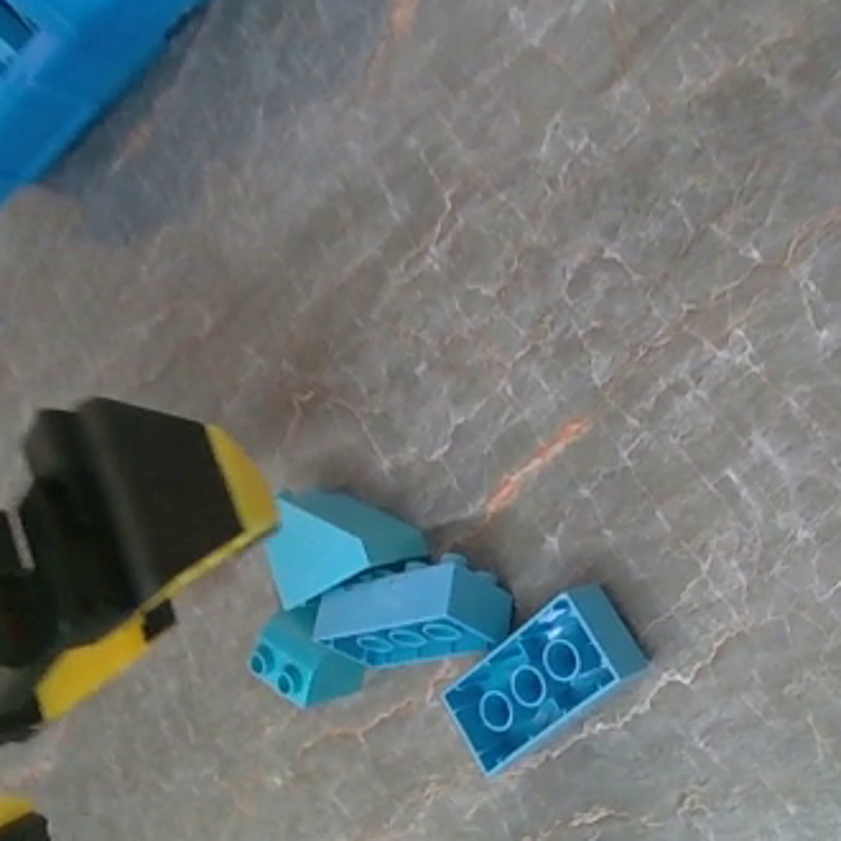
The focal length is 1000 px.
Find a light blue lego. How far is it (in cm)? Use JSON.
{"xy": [569, 656], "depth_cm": 31.1}
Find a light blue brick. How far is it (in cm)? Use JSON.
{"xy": [332, 539], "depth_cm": 34.5}
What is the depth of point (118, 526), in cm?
26.6
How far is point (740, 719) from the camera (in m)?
0.295
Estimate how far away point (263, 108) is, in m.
0.404
